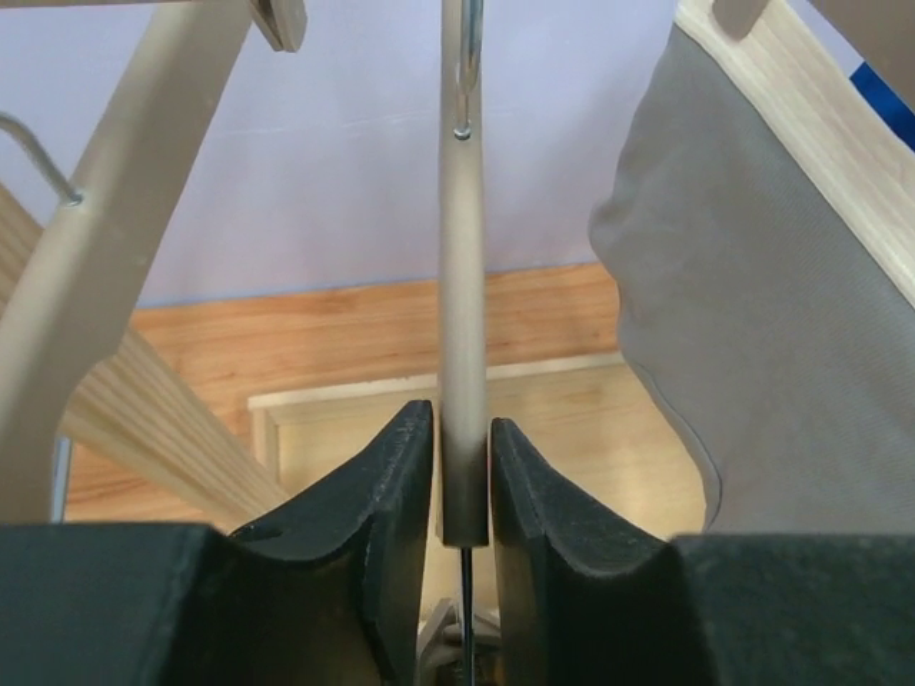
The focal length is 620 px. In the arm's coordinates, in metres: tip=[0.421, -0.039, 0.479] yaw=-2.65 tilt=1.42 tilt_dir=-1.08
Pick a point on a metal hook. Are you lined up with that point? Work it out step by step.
Metal hook: pixel (466, 79)
Going straight down, the gripper lands at: (451, 425)
Gap right in the image ≈ 0.001 m
Gap up in the image ≈ 0.059 m
Image right, in the arm's axes = (cos(yaw), sin(yaw)) = (cos(-2.65), sin(-2.65)) = (-0.882, -0.472)
Image up, in the arm's axes = (-sin(yaw), cos(yaw)) = (0.472, -0.882)
Move = gap right * image right + gap up * image up = 0.001 * (-0.882, -0.472) + 0.059 * (0.472, -0.882) = (0.027, -0.053) m
Target = tip + move = (0.421, -0.039) + (0.027, -0.053) = (0.448, -0.092) m
Length of the move = sqrt(0.027^2 + (-0.053)^2) = 0.059 m
Lined up (within 0.02 m)? 0.059 >= 0.02, so no
